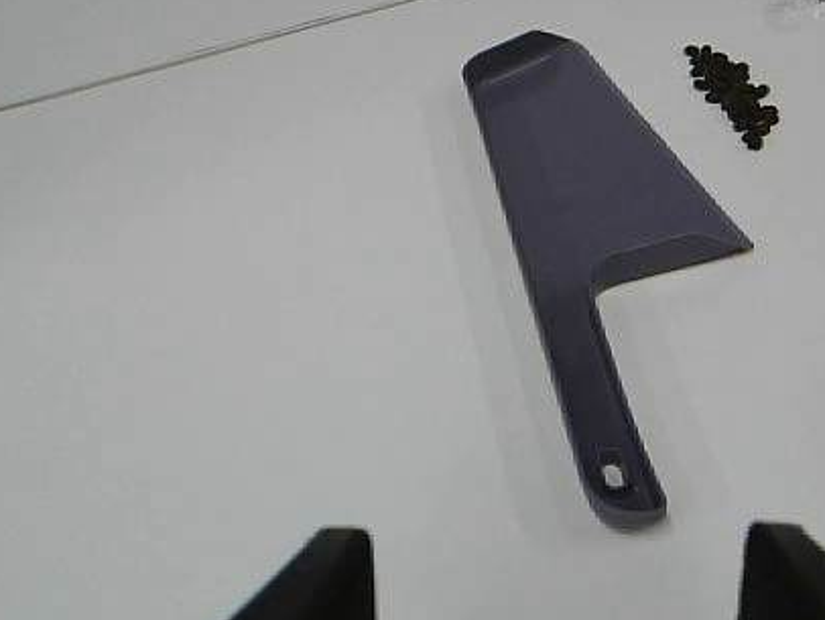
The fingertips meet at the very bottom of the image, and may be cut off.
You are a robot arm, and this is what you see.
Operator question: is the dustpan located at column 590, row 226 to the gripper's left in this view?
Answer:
No.
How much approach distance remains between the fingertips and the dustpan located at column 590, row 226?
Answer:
Approx. 40.9 centimeters.
